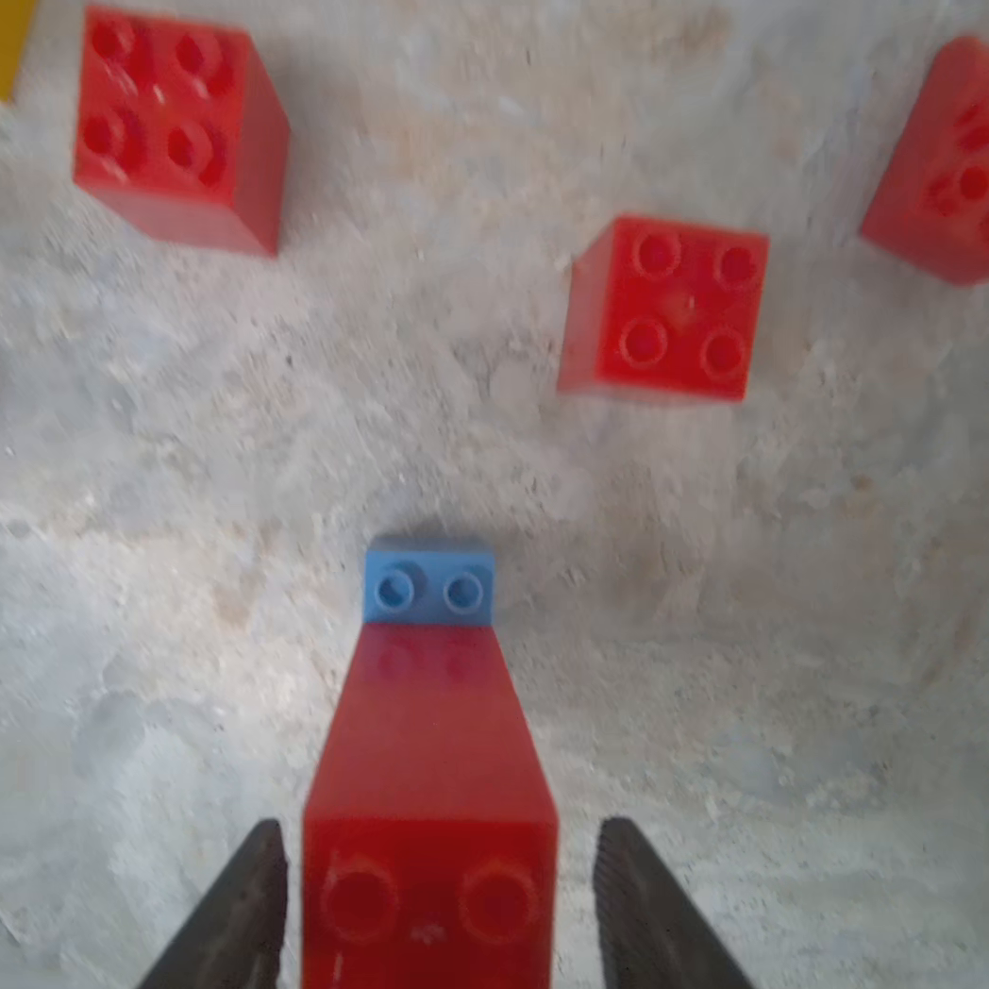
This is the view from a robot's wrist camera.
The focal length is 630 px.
Operator: L/R offset to the light blue plastic brick near 429,583 from the tips, in inches?
Robot: 0.2 in left.
Operator: What forward distance along the gripper's axis separates the fingertips from the light blue plastic brick near 429,583, in inches?
Robot: 2.5 in.
